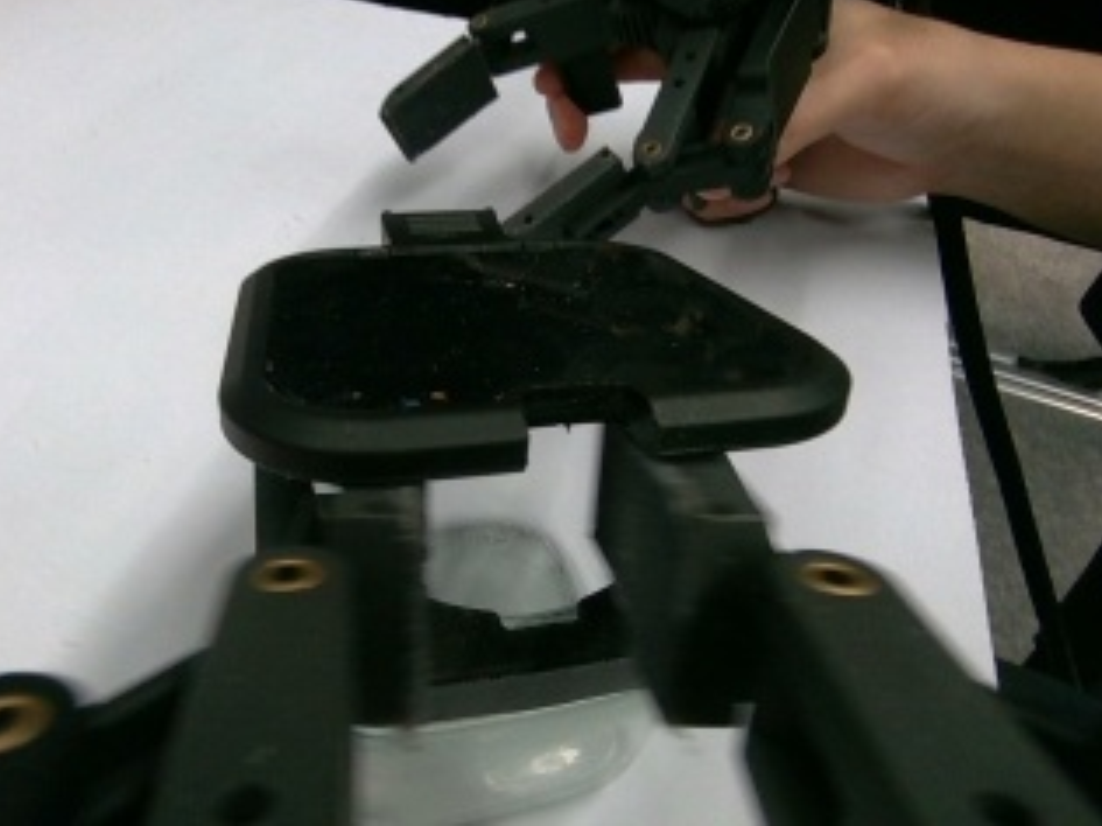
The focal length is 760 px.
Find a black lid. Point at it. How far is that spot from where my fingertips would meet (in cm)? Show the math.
Where the fingertips would meet: pixel (512, 456), depth ≈ 11.4 cm
Black lid: pixel (530, 337), depth ≈ 9.5 cm
Ahead = object depth − fingertip depth = 9.5 − 11.4 = -1.9 cm
Right of the fingertips ≈ 0.1 cm
Down from the fingertips ≈ -1.6 cm
Distance = √(ahead² + right² + down²) = √((-1.9)² + 0.1² + (-1.6)²) = 2.5 cm
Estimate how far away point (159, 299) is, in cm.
26.0
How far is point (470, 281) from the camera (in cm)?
11.9
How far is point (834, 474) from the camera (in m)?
0.225
